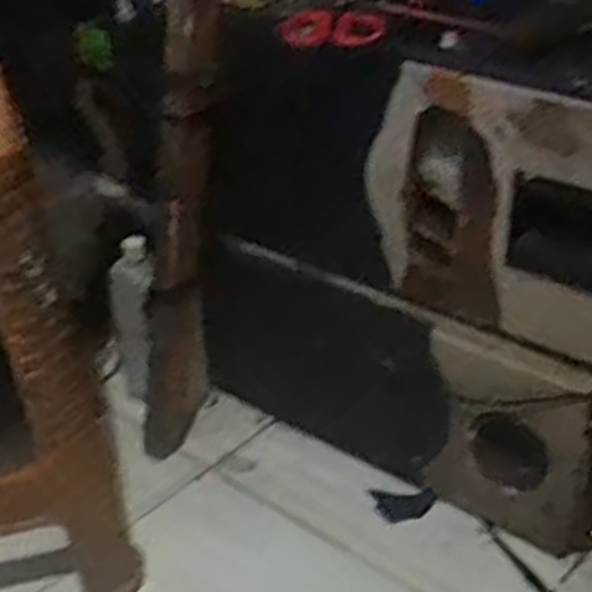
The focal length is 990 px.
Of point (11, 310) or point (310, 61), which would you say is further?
point (310, 61)

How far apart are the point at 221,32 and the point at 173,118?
0.385ft

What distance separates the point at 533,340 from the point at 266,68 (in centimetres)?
36.6

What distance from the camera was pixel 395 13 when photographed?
919mm

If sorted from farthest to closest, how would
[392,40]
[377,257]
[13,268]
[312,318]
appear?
[312,318] > [377,257] > [392,40] > [13,268]

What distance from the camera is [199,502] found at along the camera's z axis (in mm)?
1123

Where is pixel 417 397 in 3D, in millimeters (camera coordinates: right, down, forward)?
(130, 109, 1058)

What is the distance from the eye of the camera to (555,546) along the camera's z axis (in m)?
1.04

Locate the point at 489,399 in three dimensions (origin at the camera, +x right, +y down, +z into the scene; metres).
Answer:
(0.197, 0.105, 1.007)

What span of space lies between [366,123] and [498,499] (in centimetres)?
42.0

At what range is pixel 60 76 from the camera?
63.96 inches

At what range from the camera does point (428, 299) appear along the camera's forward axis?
1.00 m

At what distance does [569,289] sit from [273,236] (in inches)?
12.86

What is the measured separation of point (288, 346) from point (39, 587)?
399 mm

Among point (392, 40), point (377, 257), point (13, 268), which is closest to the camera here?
point (13, 268)

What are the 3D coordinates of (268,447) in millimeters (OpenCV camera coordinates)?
(-33, 184, 1197)

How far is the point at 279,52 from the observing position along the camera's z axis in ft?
3.10

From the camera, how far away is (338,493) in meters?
1.13

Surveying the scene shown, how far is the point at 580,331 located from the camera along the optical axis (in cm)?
91.7

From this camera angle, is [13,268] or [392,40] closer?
[13,268]

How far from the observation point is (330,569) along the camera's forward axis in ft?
3.41

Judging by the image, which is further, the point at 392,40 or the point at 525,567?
the point at 525,567

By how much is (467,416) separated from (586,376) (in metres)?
0.14
